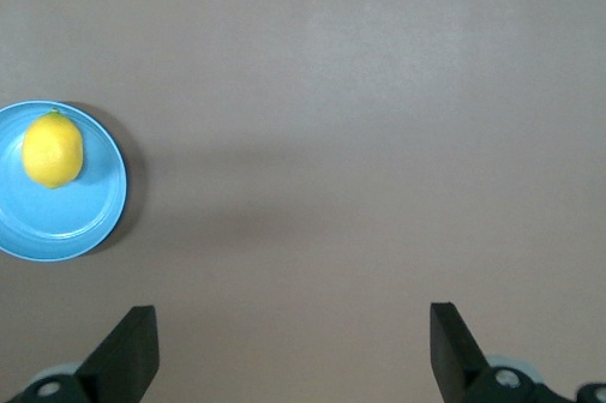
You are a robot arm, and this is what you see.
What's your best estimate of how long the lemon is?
90 mm
